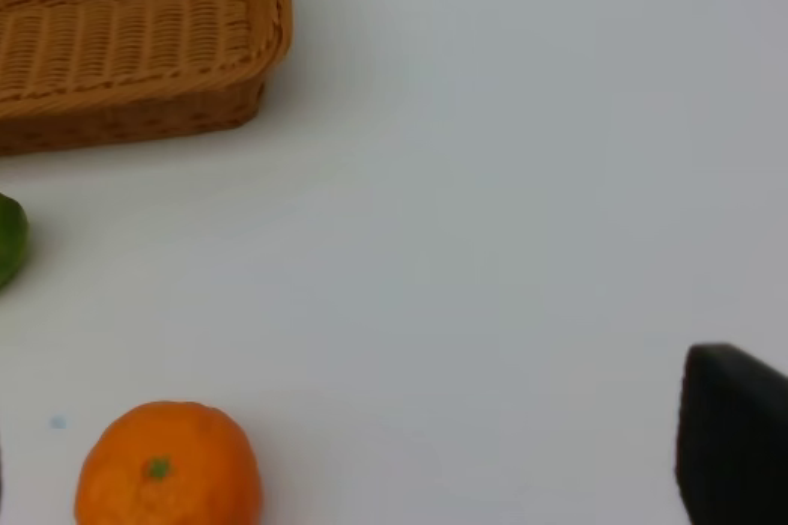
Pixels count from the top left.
<question>What's the distance from the claw tips to the tan basket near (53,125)? (Unit: inches)</question>
<answer>16.5</answer>
